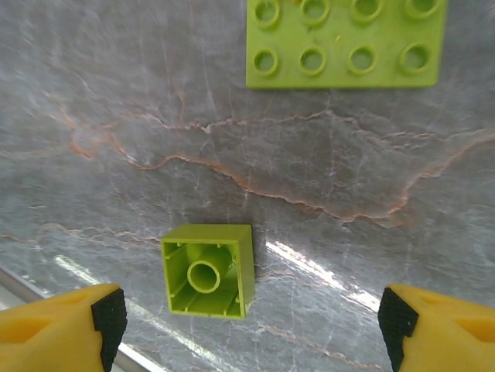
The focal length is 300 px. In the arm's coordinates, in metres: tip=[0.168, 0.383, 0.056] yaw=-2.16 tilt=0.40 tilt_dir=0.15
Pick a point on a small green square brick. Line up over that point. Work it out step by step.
Small green square brick: at (209, 261)
Spot straight below the gripper: (275, 251)
Gap right in the picture ≈ -0.021 m
Gap up in the picture ≈ 0.002 m
Picture right, in the arm's axes = (cos(yaw), sin(yaw)) = (cos(-2.16), sin(-2.16)) = (-0.556, -0.831)
Picture up, in the arm's axes = (-sin(yaw), cos(yaw)) = (0.831, -0.556)
Move = gap right * picture right + gap up * picture up = -0.021 * (-0.556, -0.831) + 0.002 * (0.831, -0.556) = (0.013, 0.016) m
Goal = tip + move = (0.168, 0.383) + (0.013, 0.016) = (0.181, 0.399) m
Length of the move = sqrt(0.013^2 + 0.016^2) = 0.021 m
Lined up before the move (within 0.02 m)? 0.021 >= 0.02, so no
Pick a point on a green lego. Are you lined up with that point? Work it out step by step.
Green lego: at (310, 43)
Spot straight below the gripper: (275, 251)
Gap right in the picture ≈ 0.014 m
Gap up in the picture ≈ 0.080 m
Picture right, in the arm's axes = (cos(yaw), sin(yaw)) = (cos(-2.16), sin(-2.16)) = (-0.556, -0.831)
Picture up, in the arm's axes = (-sin(yaw), cos(yaw)) = (0.831, -0.556)
Move = gap right * picture right + gap up * picture up = 0.014 * (-0.556, -0.831) + 0.080 * (0.831, -0.556) = (0.059, -0.056) m
Goal = tip + move = (0.168, 0.383) + (0.059, -0.056) = (0.227, 0.327) m
Length of the move = sqrt(0.059^2 + (-0.056)^2) = 0.081 m
Lined up (within 0.02 m)? 0.081 >= 0.02, so no
